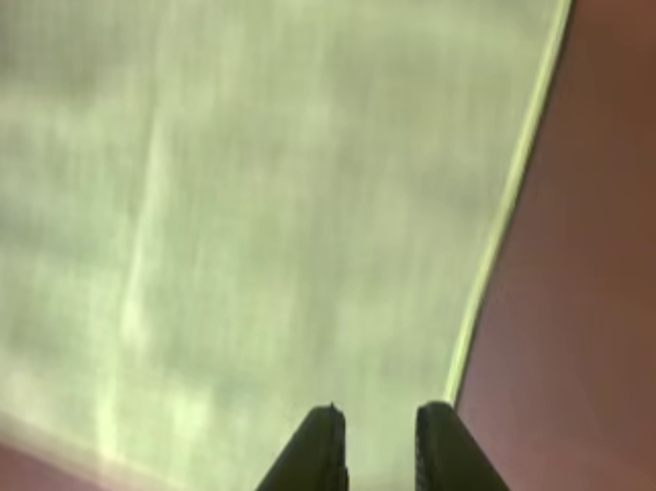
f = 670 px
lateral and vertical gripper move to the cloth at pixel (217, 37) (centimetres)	left 6.5, up 2.2
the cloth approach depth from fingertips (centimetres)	20.5
